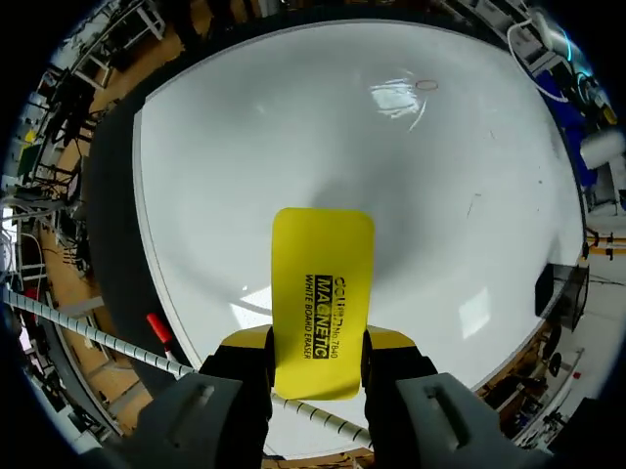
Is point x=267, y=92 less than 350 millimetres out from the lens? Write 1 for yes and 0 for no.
1
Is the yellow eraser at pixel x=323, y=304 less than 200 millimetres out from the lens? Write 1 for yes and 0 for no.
1
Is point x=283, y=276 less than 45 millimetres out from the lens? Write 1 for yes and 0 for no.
0
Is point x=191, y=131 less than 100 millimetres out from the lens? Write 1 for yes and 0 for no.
0
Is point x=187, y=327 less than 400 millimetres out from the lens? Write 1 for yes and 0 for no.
1
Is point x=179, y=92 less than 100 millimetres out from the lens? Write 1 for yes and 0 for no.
0
